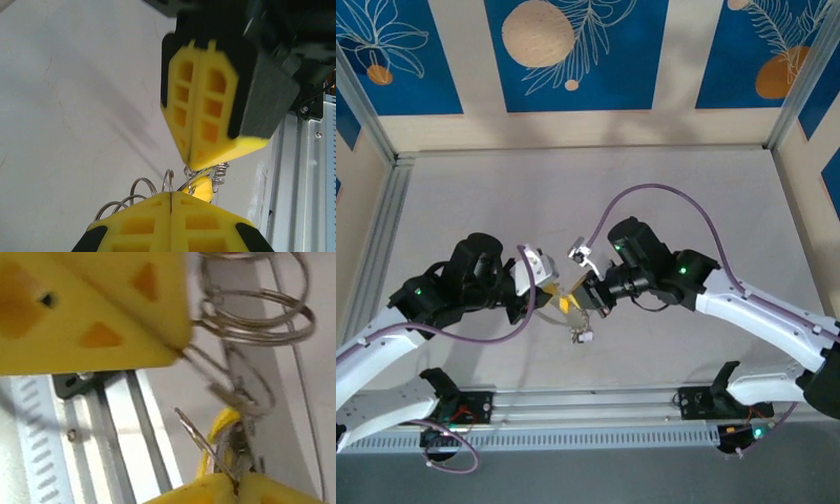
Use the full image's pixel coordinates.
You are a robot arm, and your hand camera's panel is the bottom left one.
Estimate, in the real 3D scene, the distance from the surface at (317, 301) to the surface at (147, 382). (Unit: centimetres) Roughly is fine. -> roughly 14 cm
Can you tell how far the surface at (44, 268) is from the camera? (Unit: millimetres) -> About 75 mm from the camera.
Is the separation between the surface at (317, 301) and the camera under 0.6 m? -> Yep.
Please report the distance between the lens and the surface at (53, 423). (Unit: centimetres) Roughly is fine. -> That's 42 cm.
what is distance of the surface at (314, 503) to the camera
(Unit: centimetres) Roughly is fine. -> 8 cm from the camera.
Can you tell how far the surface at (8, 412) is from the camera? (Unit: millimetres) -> Maybe 457 mm.
